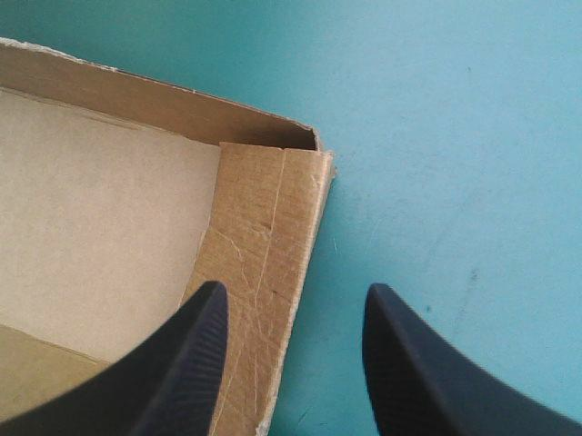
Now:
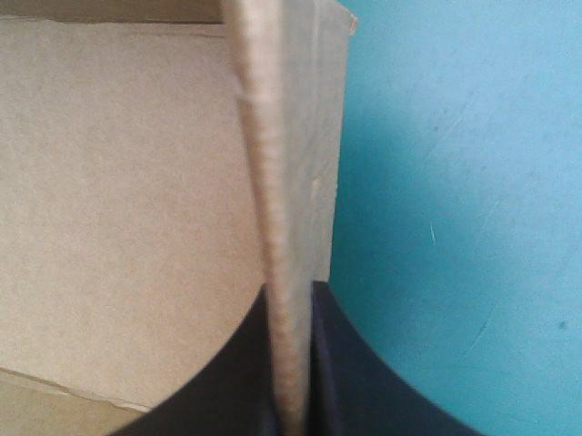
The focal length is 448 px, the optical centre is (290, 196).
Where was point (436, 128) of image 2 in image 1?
[335, 165]
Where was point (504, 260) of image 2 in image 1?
[386, 262]
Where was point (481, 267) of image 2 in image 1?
[371, 269]
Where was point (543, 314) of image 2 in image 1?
[414, 301]
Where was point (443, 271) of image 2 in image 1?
[344, 273]
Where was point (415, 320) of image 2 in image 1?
[324, 314]
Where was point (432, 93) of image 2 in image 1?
[332, 140]
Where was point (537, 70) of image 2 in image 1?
[402, 126]
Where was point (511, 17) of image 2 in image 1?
[383, 89]
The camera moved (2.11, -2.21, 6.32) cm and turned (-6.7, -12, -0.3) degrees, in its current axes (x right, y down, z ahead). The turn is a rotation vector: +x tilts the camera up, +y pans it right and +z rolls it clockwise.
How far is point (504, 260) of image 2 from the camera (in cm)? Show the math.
Same point in image 1: (386, 262)
Lens distortion: small
Corrected for the turn = (386, 262) rotated by (6.7, 12, 0.3) degrees = (489, 212)
Shift in y = 212 − 260 = -48 px
Pixels from centre = 212 − 196 = 16 px
Depth = (focal length × move down − pixels from centre × move ahead) ÷ shift = (448 × (-2.21) − 16 × 6.32) ÷ (-48) = (-990.08 − 101.12) ÷ (-48) = -1091.2 ÷ (-48) = 22.7 cm
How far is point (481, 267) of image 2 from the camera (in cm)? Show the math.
Same point in image 1: (371, 269)
Lens distortion: small
Corrected for the turn = (371, 269) rotated by (6.7, 12, 0.3) degrees = (471, 219)
Shift in y = 219 − 267 = -48 px
Pixels from centre = 219 − 196 = 23 px
Depth = (focal length × move down − pixels from centre × move ahead) ÷ shift = (448 × (-2.21) − 23 × 6.32) ÷ (-48) = (-990.08 − 145.36) ÷ (-48) = -1135.44 ÷ (-48) = 23.7 cm
